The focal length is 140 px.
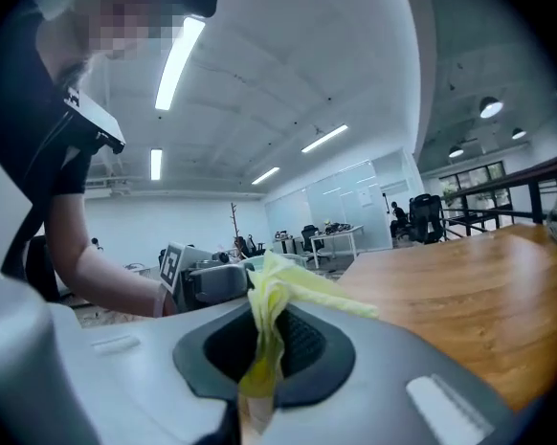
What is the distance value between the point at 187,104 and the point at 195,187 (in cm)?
256.3

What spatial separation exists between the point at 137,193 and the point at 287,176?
4.926 meters

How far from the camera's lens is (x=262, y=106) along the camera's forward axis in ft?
8.894

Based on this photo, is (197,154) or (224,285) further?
(197,154)

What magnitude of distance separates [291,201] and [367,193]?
2.487 meters

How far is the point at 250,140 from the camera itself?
3754 millimetres

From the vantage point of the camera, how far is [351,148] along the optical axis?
3.570 meters

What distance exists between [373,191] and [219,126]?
4.179 m

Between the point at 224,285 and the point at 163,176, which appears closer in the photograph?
the point at 224,285

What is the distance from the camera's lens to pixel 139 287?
160mm

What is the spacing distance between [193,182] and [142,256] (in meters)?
2.763

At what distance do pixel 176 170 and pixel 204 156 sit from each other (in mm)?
1103

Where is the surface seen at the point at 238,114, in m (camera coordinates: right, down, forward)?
(-0.856, -2.461, 2.761)

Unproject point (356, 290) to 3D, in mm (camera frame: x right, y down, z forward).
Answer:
(246, 210, 401)

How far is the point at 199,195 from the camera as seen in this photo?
14.626 feet

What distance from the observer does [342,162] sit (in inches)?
150.19

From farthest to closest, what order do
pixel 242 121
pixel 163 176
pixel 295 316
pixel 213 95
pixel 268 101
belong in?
pixel 163 176 > pixel 242 121 > pixel 268 101 > pixel 213 95 > pixel 295 316

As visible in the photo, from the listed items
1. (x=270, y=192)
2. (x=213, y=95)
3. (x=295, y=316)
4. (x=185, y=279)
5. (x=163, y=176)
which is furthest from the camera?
(x=270, y=192)

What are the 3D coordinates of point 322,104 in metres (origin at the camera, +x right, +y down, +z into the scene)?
(1.081, -2.801, 2.864)

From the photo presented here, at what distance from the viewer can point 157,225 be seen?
11.265 ft

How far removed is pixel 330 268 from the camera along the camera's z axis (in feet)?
9.895

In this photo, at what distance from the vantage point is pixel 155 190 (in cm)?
334.5

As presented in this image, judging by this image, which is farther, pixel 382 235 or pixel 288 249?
pixel 288 249
